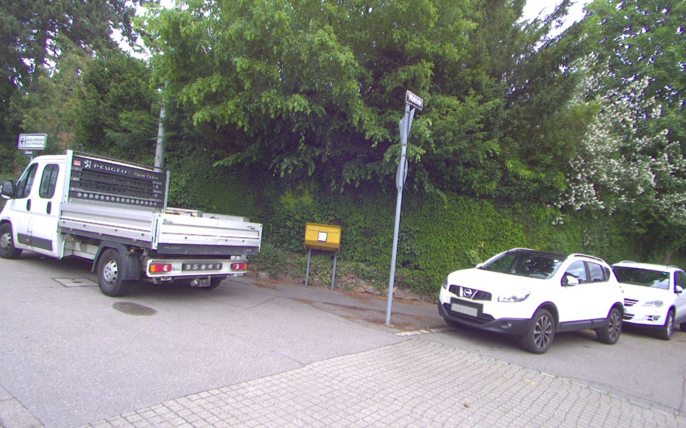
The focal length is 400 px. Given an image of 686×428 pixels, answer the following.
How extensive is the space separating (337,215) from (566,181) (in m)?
6.05

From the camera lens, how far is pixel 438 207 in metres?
9.59

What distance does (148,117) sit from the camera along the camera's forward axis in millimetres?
10884

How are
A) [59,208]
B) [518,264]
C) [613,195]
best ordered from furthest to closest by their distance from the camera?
1. [613,195]
2. [518,264]
3. [59,208]

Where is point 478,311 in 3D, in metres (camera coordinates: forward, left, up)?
(6.20, -2.14, -1.48)

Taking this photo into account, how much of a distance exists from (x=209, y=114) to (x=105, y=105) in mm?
5354

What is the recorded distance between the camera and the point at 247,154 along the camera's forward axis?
9.10 meters

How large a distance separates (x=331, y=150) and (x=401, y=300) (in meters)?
3.85

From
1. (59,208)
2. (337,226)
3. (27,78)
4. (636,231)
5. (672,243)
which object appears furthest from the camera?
(27,78)

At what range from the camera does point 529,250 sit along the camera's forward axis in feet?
33.5

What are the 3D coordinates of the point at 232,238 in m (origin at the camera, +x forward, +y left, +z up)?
(6.57, 1.85, -0.39)

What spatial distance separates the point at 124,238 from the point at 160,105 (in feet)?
17.4

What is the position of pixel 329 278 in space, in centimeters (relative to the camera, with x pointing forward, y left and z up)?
(972, 34, -154)

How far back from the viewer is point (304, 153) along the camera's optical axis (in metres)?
8.65

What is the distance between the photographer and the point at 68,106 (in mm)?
13155

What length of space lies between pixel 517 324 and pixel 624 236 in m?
9.09

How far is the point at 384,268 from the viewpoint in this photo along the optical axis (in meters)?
9.61

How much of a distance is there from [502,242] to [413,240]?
2.38 m

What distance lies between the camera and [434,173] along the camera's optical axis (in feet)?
31.1

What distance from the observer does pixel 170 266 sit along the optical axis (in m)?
5.85

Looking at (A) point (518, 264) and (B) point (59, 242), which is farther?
(A) point (518, 264)

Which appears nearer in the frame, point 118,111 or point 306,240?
point 306,240
